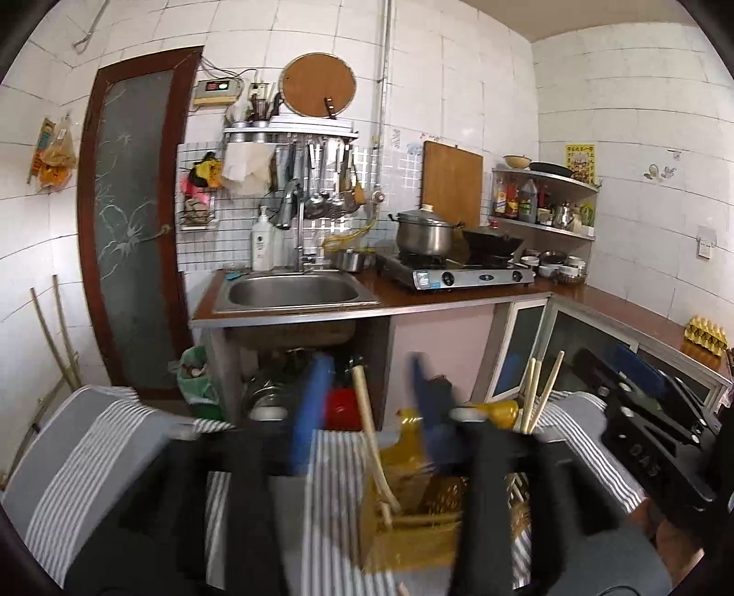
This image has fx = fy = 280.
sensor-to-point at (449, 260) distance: 123.9 centimetres
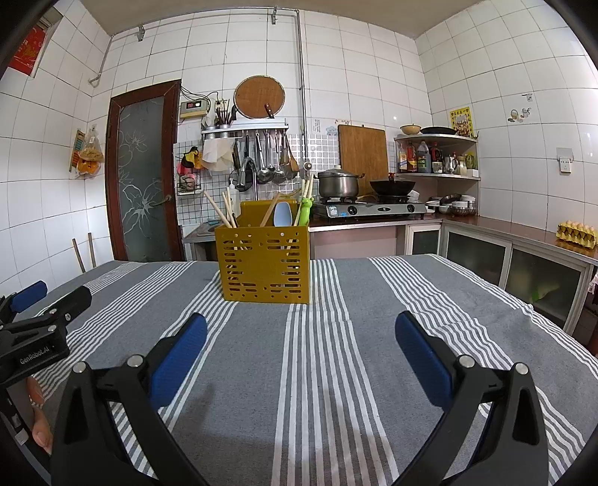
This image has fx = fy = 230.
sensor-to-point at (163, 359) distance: 6.4 centimetres
